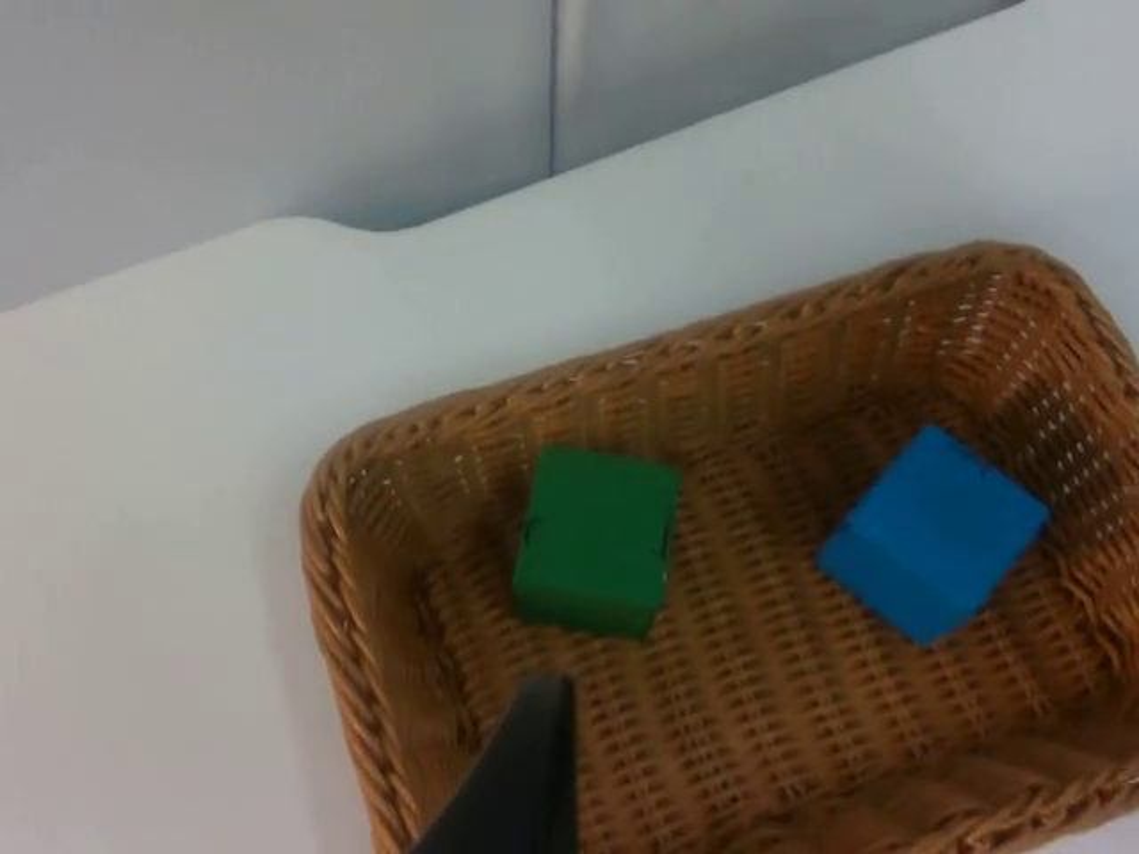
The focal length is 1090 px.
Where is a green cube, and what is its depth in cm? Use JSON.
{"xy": [597, 541], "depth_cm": 35.5}
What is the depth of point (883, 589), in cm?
38.2
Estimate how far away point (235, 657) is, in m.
0.40
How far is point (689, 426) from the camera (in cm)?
41.3
